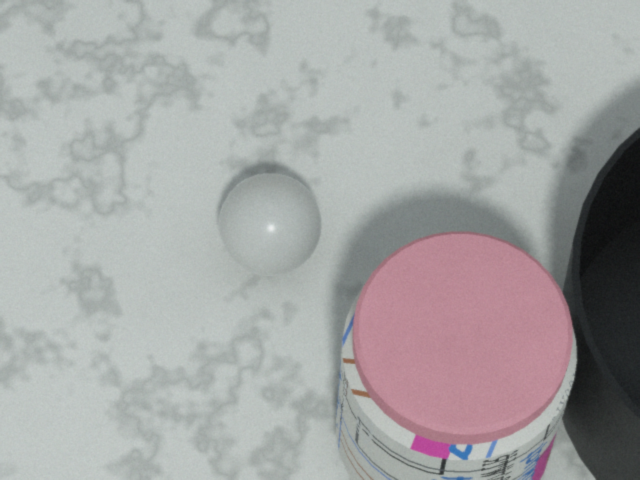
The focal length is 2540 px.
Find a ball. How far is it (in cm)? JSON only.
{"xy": [270, 224], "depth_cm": 103.5}
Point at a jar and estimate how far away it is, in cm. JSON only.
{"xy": [454, 364], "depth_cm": 93.6}
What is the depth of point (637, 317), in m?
1.062
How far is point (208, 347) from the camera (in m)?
1.056
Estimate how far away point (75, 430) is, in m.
1.040
